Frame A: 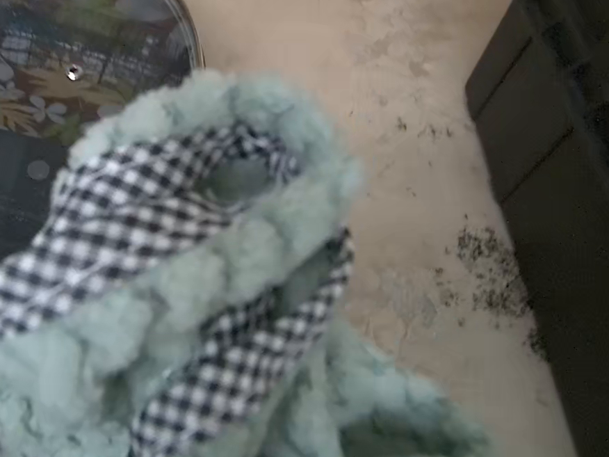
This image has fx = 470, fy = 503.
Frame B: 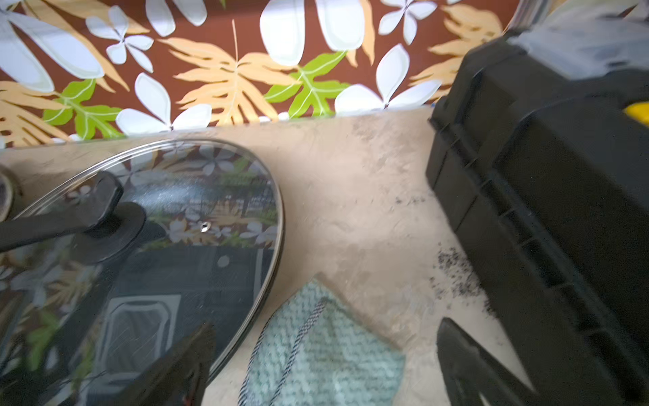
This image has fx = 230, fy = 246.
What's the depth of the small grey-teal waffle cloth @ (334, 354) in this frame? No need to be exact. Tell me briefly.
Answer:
Approximately 0.23 meters.
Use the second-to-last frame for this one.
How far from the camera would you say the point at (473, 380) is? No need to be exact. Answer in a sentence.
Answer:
That's 0.31 meters.
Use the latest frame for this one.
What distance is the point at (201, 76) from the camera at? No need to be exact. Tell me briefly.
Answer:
0.46 meters, roughly.
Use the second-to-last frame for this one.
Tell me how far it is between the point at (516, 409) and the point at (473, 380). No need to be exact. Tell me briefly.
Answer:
Around 0.02 meters, point to point.
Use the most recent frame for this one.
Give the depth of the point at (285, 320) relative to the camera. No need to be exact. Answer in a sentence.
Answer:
I'd estimate 0.23 meters.
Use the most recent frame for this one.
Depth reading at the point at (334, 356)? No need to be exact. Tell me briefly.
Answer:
0.22 meters.
